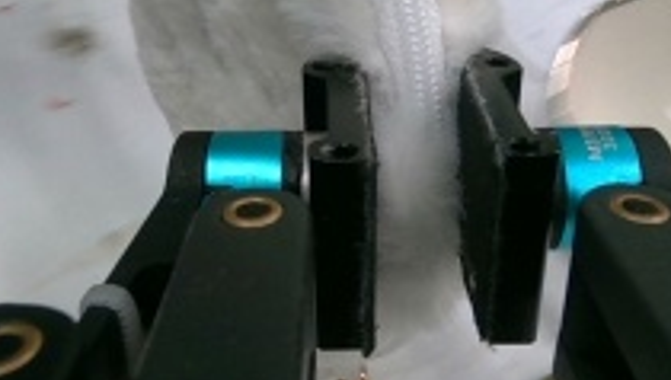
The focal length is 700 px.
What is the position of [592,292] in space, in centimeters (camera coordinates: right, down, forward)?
(2.8, 1.1, 7.5)

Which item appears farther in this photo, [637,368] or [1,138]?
[1,138]

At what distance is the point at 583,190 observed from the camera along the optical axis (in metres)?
0.09

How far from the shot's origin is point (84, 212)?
28.3 centimetres

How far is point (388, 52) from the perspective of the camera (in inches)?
4.25

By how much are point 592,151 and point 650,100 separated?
19.3 centimetres

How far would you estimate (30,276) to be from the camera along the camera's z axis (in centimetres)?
25.8

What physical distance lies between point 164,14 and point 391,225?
3.32 inches

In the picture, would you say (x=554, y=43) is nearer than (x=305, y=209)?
No

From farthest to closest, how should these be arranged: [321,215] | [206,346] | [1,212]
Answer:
[1,212], [321,215], [206,346]

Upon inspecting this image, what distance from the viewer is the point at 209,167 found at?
0.09 meters

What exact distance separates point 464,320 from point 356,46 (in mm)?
171

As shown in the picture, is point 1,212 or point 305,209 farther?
point 1,212

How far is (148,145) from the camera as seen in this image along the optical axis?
31.6cm

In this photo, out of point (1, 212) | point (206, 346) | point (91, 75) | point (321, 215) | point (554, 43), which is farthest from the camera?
point (554, 43)

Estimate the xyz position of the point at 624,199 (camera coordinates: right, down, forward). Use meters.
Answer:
(0.032, 0.001, 0.077)

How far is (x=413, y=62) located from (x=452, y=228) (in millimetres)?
28

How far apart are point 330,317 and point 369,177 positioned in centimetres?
2.0

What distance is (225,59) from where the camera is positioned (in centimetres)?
15.1

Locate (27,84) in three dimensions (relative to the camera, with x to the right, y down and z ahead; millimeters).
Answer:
(-152, -52, 343)

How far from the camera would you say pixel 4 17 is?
384 millimetres

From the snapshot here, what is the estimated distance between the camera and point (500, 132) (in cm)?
9.0
